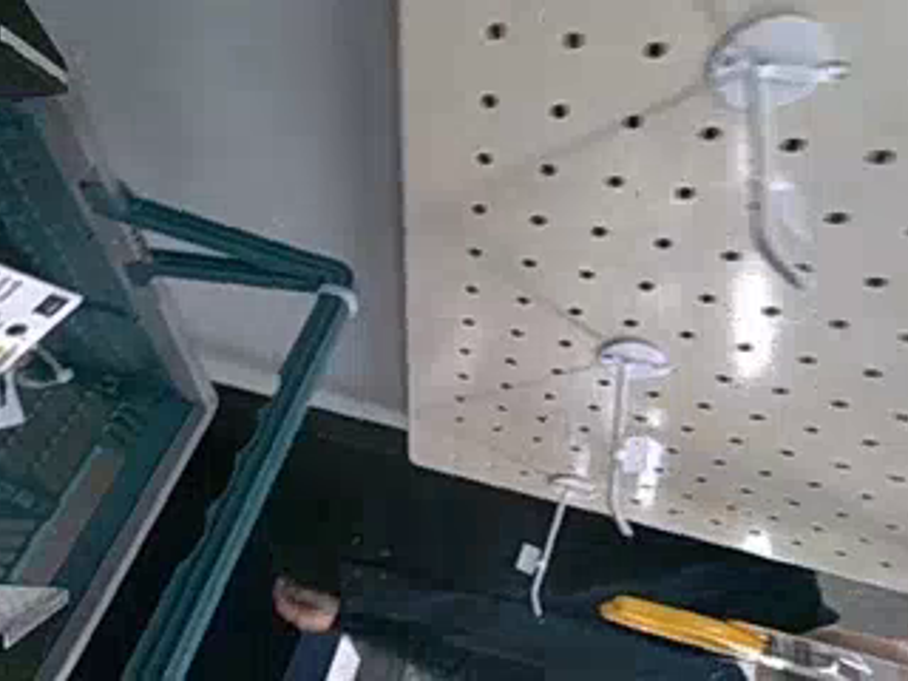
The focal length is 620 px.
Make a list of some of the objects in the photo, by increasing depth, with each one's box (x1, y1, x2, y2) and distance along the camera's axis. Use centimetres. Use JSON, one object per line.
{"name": "white metal pegboard hook", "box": [707, 14, 848, 289], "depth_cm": 20.9}
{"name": "white metal pegboard hook", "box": [599, 338, 672, 536], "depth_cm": 34.7}
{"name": "yellow handled tool", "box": [599, 596, 769, 658], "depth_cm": 40.3}
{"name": "white metal pegboard hook", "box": [531, 474, 593, 619], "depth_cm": 48.4}

